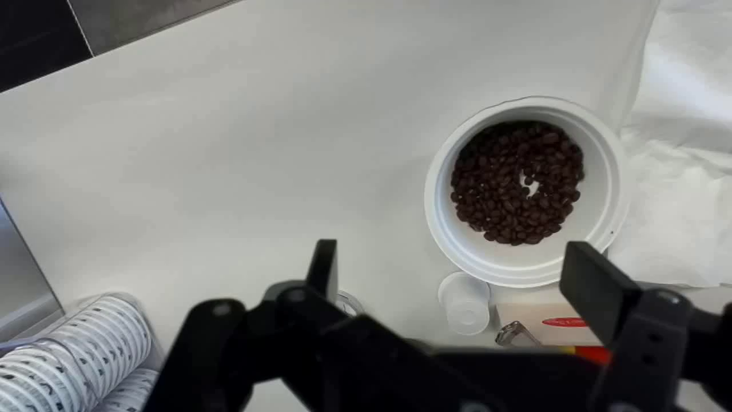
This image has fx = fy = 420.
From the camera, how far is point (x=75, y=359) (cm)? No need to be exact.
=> Estimated at 38 centimetres.
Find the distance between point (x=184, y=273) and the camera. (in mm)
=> Depth: 445 millimetres.
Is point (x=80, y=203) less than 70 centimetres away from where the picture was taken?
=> Yes
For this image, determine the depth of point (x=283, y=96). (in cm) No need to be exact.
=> I'd estimate 38 centimetres.
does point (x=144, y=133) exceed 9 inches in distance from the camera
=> Yes
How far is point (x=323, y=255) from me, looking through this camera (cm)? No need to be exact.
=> About 14 centimetres.
